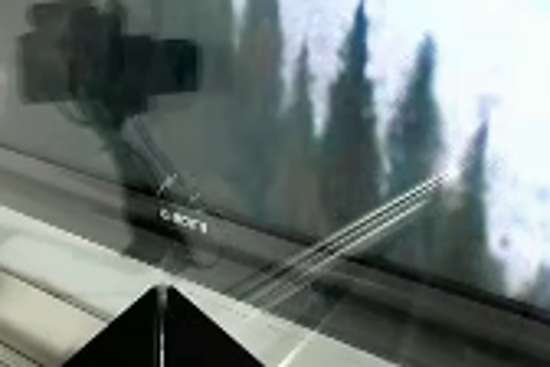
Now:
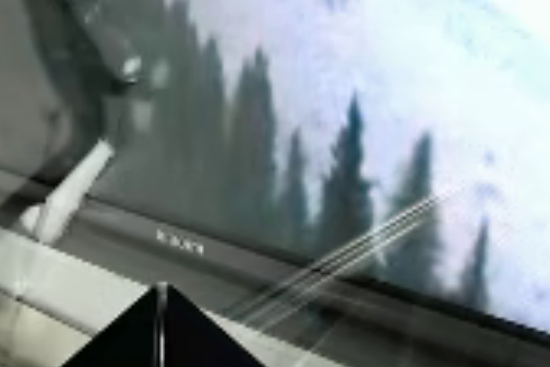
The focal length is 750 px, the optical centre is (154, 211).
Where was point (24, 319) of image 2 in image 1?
[26, 299]
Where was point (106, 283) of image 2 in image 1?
[108, 263]
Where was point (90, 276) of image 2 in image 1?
[92, 257]
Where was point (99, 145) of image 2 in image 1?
moved
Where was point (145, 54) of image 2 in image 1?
moved
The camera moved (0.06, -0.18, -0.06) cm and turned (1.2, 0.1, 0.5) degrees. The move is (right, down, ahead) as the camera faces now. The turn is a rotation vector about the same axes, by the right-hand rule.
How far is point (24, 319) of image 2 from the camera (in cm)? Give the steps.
Same point in image 1: (26, 299)
Lens distortion: small
With the camera's turn undone = (26, 299) rotated by (-1.2, -0.1, -0.5) degrees = (25, 316)
Shift in y = 316 − 319 = -3 px, too small to triangulate
Depth by eye ≈ 49.9 cm
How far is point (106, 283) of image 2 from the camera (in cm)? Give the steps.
Same point in image 1: (108, 263)
Lens distortion: small
With the camera's turn undone = (108, 263) rotated by (-1.2, -0.1, -0.5) degrees = (107, 279)
Shift in y = 279 − 283 = -4 px, too small to triangulate
Depth by eye ≈ 42.8 cm
